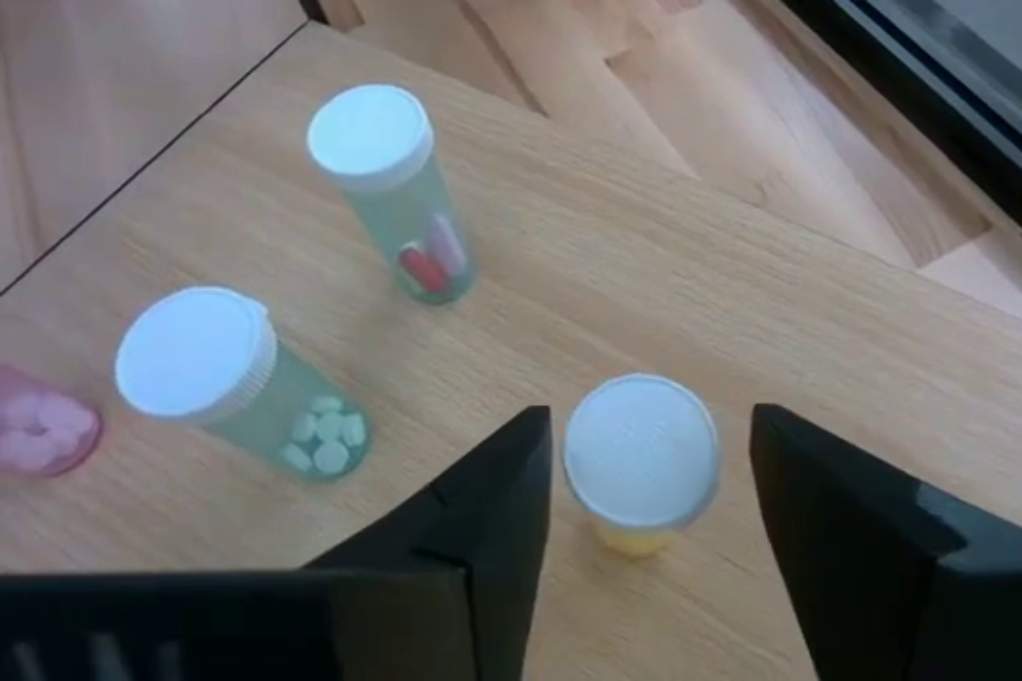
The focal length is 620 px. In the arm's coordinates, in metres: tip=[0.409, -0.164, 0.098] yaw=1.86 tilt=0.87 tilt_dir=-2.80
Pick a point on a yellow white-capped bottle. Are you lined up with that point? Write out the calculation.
Yellow white-capped bottle: at (642, 461)
Spot straight below the gripper: (666, 434)
Error right in the picture: about -0.004 m
Error up in the picture: about -0.007 m
Picture right, in the arm's axes = (cos(yaw), sin(yaw)) = (cos(1.86), sin(1.86)) = (-0.285, 0.958)
Picture up, in the arm's axes = (-sin(yaw), cos(yaw)) = (-0.958, -0.285)
Move = error right * picture right + error up * picture up = -0.004 * (-0.285, 0.958) + (-0.007) * (-0.958, -0.285) = (0.008, -0.002) m
Goal = tip + move = (0.409, -0.164) + (0.008, -0.002) = (0.417, -0.166) m
Distance to move = sqrt(0.008^2 + (-0.002)^2) = 0.008 m
Lined up (within 0.02 m)? 0.008 < 0.02, so yes
